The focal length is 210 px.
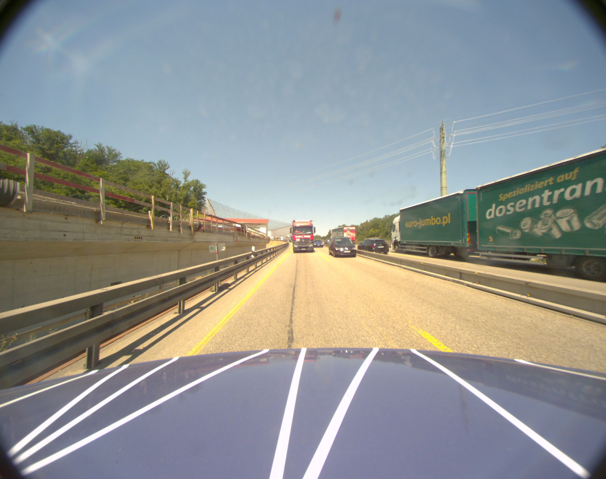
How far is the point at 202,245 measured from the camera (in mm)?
16975

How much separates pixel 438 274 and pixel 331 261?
335 inches

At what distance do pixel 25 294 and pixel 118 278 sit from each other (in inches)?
134

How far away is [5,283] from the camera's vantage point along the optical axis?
6160 mm

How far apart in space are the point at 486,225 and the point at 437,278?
17.4ft

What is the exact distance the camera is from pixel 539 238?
802 cm

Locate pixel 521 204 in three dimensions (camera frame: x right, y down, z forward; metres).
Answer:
(8.77, -1.51, 8.58)

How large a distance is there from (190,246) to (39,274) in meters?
8.25

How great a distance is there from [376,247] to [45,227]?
57.9ft

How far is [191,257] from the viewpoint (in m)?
16.9

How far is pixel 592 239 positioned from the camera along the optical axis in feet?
21.5

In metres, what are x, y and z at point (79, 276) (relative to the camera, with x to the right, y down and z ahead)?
(-8.69, 1.32, 8.24)

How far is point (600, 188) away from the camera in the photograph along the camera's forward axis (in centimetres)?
629

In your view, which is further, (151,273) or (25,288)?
(151,273)

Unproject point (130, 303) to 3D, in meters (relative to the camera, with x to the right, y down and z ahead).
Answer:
(-2.68, 0.95, 3.28)

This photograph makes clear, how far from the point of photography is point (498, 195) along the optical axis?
9618mm

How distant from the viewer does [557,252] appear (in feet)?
24.1

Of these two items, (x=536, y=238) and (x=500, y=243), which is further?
(x=500, y=243)

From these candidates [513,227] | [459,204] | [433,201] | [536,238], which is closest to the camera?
[536,238]

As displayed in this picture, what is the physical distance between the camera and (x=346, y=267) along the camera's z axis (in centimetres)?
1237

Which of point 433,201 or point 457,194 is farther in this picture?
point 433,201

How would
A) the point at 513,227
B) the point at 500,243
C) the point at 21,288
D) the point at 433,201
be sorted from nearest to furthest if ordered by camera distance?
the point at 21,288, the point at 513,227, the point at 500,243, the point at 433,201

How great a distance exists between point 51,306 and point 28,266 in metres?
1.57
